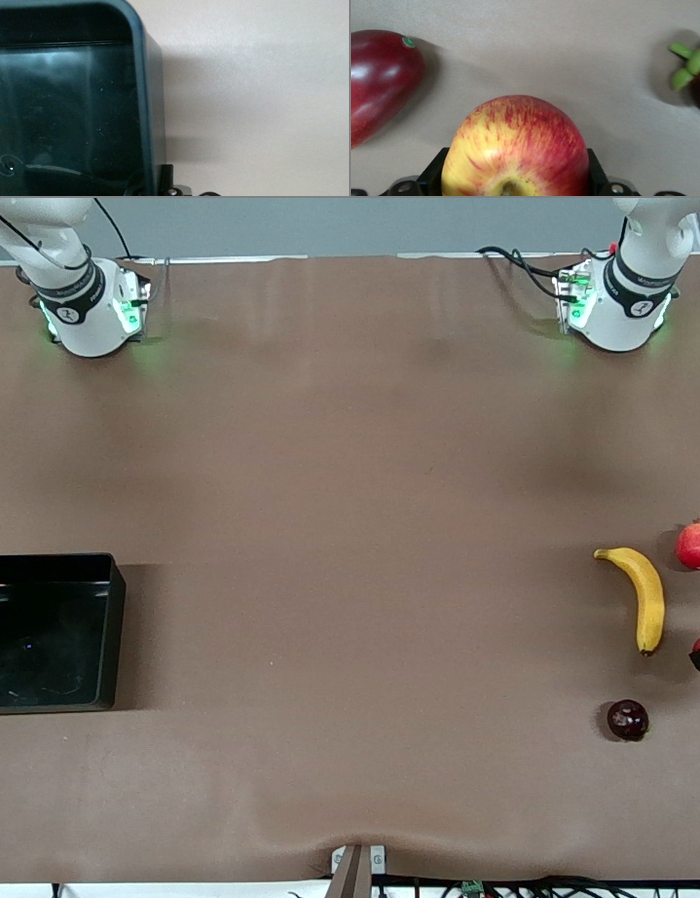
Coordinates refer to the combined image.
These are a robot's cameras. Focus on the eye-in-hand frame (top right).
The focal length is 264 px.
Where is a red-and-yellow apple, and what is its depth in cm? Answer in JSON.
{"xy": [519, 160], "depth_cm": 11.0}
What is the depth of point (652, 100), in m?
0.224
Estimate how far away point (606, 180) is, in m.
0.120
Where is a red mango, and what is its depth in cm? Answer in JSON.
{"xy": [362, 86], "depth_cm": 16.5}
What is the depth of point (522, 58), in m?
0.219
